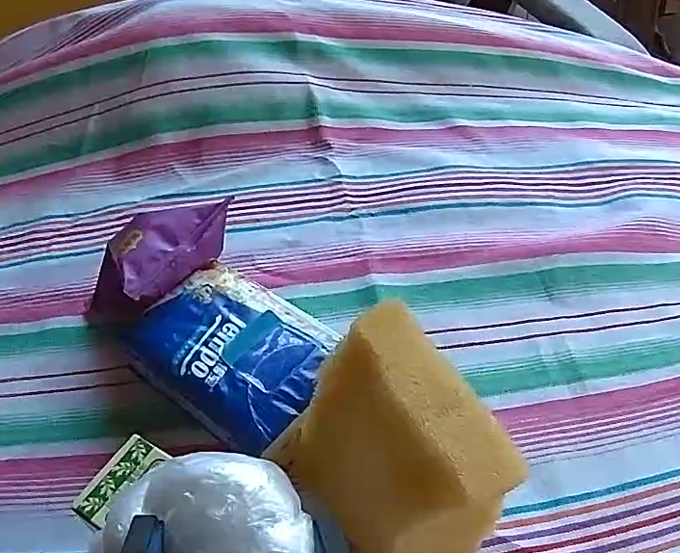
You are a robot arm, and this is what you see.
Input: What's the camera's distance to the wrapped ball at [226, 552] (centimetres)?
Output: 9.7cm.
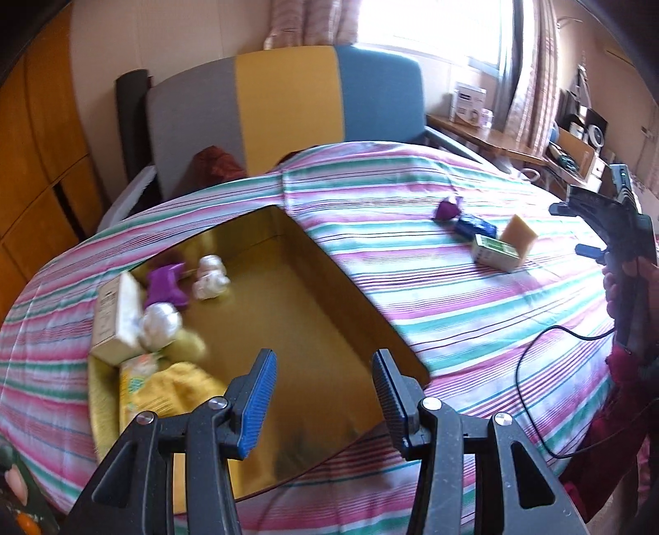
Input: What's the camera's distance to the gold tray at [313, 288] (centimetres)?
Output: 27.8cm.
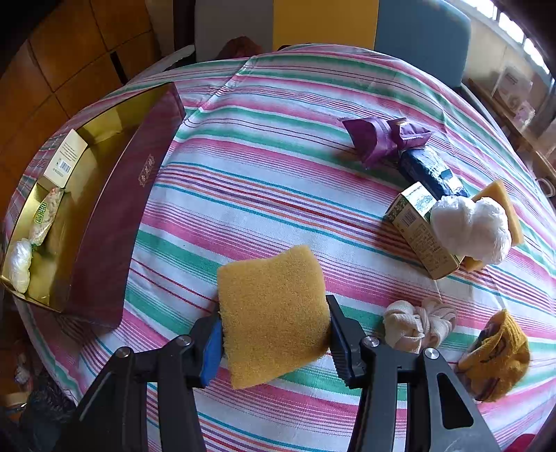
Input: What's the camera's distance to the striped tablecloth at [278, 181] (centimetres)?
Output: 17.4cm.
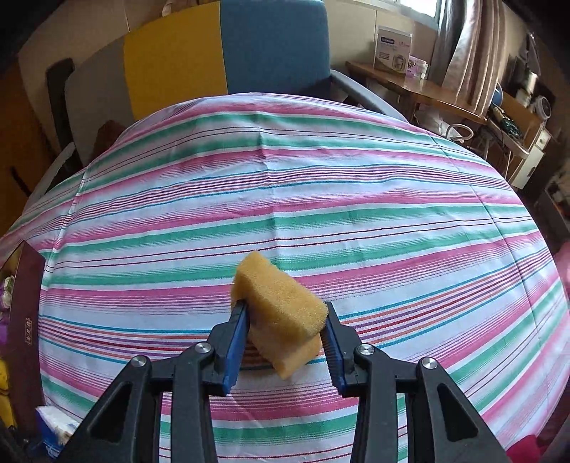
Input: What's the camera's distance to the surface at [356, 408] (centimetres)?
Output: 11.9cm.
